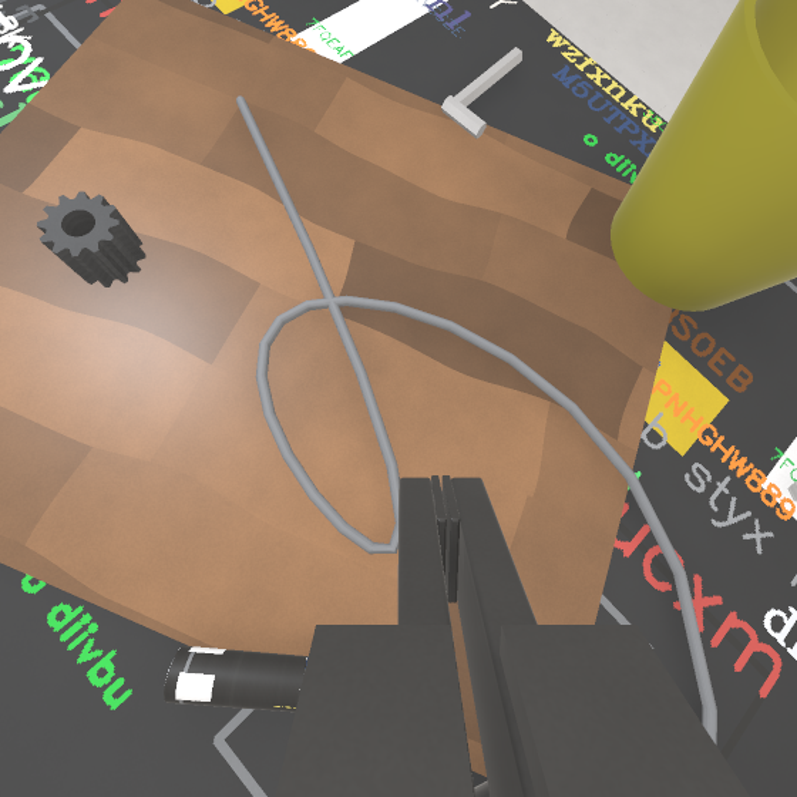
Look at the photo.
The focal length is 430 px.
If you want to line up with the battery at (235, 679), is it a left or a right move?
Left.
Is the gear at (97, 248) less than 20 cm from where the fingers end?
Yep.
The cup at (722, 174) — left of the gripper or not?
Nope.
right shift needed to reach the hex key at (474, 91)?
Yep.
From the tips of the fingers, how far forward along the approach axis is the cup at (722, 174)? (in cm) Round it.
Approx. 4 cm.
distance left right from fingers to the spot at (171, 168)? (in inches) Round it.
Left 4 in.
